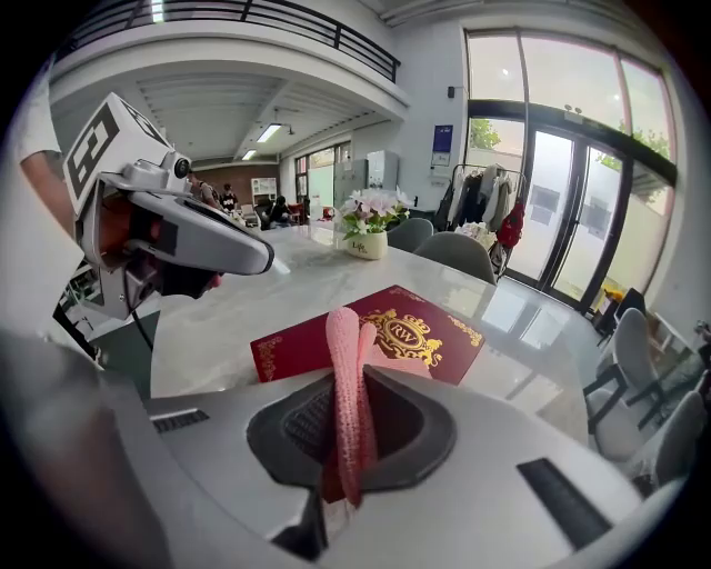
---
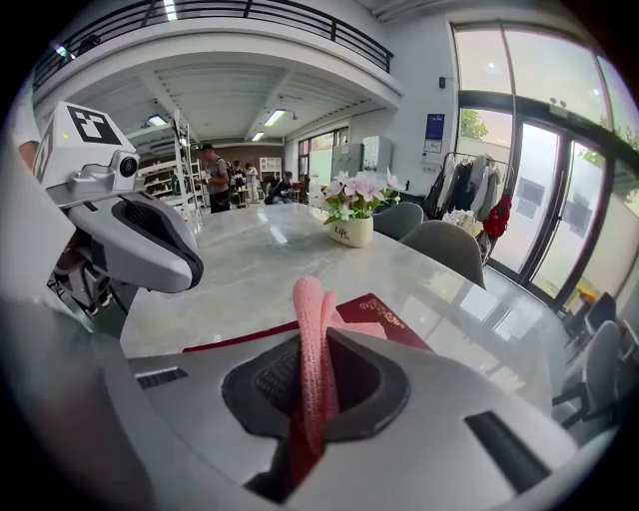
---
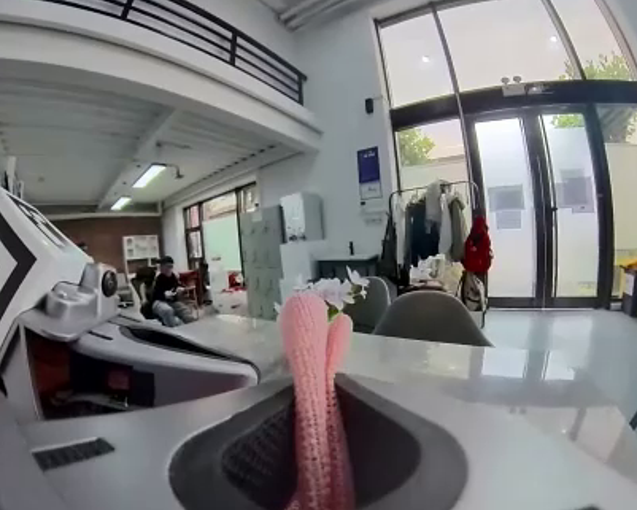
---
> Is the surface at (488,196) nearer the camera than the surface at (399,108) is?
yes
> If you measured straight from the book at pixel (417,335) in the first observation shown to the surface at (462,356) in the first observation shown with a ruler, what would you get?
0.053 meters
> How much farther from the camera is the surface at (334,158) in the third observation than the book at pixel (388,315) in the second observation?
3.130 meters
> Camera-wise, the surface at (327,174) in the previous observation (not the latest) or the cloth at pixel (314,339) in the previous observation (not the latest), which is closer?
the cloth at pixel (314,339) in the previous observation (not the latest)
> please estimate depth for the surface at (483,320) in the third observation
2.258 meters
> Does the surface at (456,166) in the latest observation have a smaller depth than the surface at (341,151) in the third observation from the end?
yes
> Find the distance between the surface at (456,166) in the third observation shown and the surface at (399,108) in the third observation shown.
1.133 meters
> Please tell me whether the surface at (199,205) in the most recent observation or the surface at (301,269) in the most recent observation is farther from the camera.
the surface at (199,205) in the most recent observation
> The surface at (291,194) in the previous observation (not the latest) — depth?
3.603 meters
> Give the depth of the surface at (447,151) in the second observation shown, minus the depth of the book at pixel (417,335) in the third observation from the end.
1.474 meters
